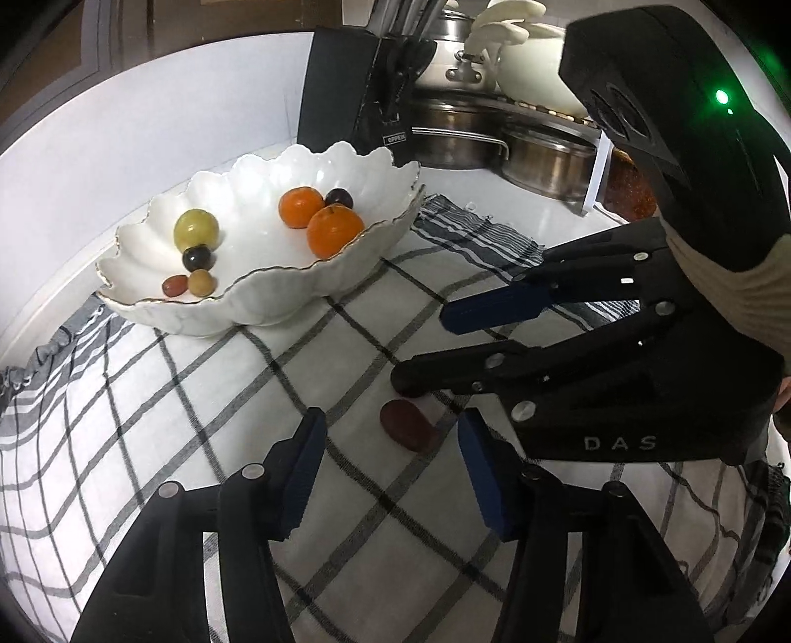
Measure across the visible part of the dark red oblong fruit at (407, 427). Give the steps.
Physical span ≈ 2.0 cm
Edge pixels: (395, 443), (421, 411)
Span in pixels = √((421 - 395)² + (443 - 411)²) = 41 px
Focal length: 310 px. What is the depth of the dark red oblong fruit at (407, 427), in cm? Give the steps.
Depth = focal length × physical span / span in pixels = 310 × 2.0 / 41 = 15.1 cm
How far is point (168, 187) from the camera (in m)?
0.27
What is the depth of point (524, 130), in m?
0.32
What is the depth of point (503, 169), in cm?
40.0
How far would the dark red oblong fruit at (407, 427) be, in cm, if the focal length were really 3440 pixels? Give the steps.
Depth = focal length × physical span / span in pixels = 3440 × 2.0 / 41 = 167.8 cm
